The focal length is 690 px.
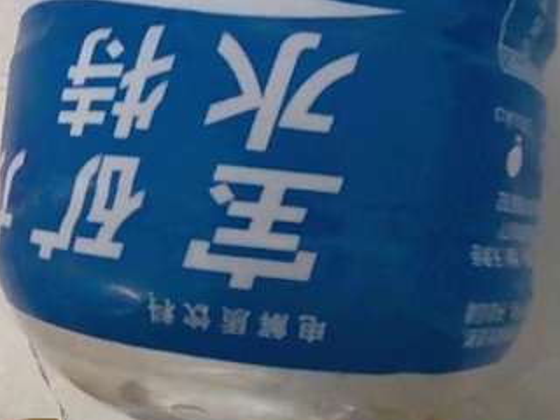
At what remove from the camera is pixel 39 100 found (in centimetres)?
6.4

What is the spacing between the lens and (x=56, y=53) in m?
0.06

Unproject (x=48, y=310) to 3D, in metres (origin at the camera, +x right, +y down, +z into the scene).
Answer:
(-0.021, 0.009, 0.061)

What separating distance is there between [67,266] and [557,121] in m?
0.08

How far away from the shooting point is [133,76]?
5.9 cm

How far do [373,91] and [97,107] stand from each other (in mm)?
24

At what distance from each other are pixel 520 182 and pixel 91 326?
4.1cm

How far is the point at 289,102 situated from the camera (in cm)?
5.6

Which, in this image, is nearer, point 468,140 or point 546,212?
point 468,140

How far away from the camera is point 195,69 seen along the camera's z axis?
57 millimetres

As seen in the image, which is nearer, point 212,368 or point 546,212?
point 212,368

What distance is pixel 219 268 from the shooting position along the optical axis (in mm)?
56

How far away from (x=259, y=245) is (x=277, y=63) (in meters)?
0.01

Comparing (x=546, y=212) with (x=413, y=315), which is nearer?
(x=413, y=315)

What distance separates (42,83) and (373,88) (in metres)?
0.03

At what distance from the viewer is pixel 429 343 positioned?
0.06 metres

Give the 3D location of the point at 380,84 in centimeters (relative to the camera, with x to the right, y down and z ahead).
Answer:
(0.8, -1.0, 5.7)

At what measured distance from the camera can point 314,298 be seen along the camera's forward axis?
0.06m

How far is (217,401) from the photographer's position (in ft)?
0.20

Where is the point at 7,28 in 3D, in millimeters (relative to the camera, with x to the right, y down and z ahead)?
(-59, -39, 143)
